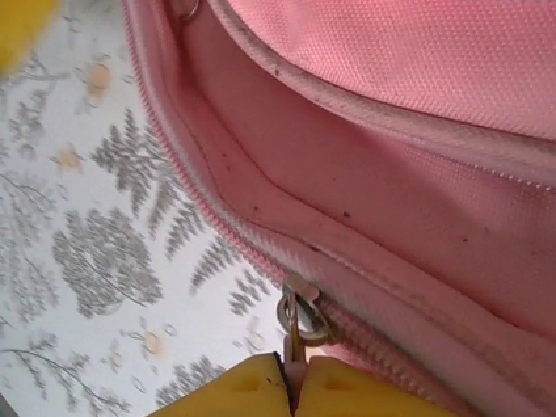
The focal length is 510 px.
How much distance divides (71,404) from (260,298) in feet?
0.45

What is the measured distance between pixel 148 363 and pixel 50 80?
0.476ft

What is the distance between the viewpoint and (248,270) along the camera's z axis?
0.635ft

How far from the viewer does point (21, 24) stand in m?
0.16

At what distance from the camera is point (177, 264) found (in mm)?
214

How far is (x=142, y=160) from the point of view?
221 mm

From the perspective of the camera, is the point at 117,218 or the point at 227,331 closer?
the point at 227,331

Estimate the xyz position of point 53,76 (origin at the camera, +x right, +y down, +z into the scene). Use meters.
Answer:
(-0.111, -0.065, 0.251)

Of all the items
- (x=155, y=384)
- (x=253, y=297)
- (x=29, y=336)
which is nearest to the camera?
(x=253, y=297)

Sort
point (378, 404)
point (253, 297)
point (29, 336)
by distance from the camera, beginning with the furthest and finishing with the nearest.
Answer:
point (29, 336)
point (253, 297)
point (378, 404)

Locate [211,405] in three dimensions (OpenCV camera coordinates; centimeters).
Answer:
(-1.0, 2.8, 7.5)

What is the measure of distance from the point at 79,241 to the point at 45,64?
90 mm

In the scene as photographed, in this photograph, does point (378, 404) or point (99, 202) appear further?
point (99, 202)

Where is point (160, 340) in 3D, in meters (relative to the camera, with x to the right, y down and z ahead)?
(-0.050, 0.057, 0.223)

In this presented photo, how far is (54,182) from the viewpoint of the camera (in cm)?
25.6

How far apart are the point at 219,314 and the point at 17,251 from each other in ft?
0.46

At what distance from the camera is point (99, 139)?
23.5cm

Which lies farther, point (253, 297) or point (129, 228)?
point (129, 228)

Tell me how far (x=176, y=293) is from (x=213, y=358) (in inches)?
1.21

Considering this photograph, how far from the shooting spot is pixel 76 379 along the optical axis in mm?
257

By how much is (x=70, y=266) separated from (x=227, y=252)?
0.10 metres

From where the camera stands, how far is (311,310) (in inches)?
4.09

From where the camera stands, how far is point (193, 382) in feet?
0.70
